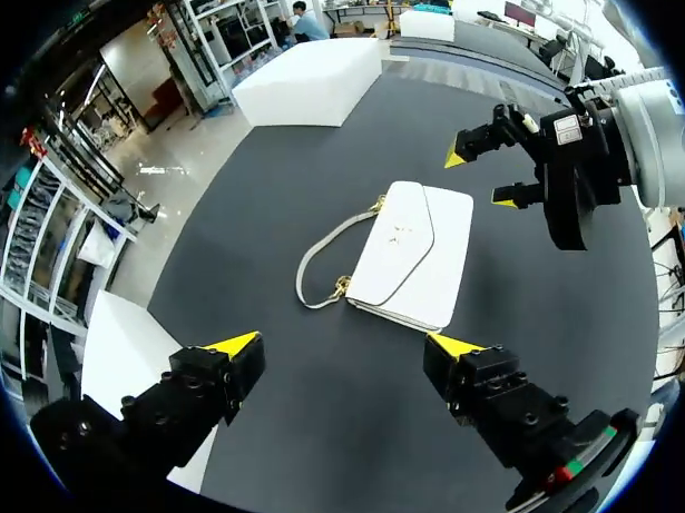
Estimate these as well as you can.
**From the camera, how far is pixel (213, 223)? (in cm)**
The camera is 46.4 cm from pixel (213, 223).

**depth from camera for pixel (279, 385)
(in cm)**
That's 30.3 cm.

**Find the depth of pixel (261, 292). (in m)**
Roughly 0.372 m.

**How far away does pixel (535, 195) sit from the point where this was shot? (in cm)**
Pixel (535, 195) sits about 19.8 cm away.

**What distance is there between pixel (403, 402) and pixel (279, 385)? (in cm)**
About 18.0 cm.

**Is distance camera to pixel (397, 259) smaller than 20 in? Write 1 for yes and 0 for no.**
1

